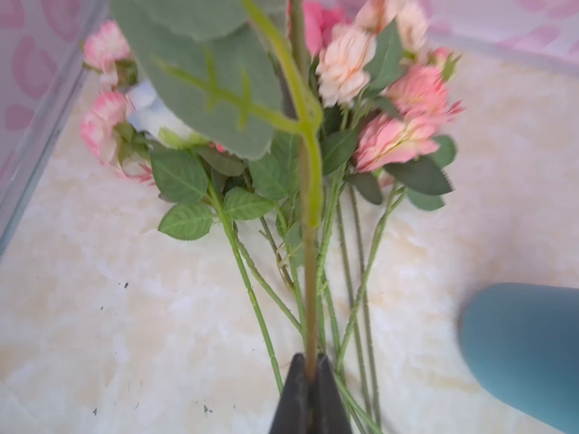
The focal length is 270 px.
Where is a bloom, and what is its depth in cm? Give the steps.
Position in the image: (343, 78)
Edge pixels: (319, 61), (364, 71)
Size in the image = sqrt((364 - 319)^2 + (71 - 61)^2) = 46 px
Physical size ≈ 4.1 cm
Distance from the camera = focal length * physical size / size in the image = 270 * 4.1 / 46 = 24.1 cm
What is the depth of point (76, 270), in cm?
26.2
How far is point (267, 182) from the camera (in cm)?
24.6
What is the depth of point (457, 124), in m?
0.31
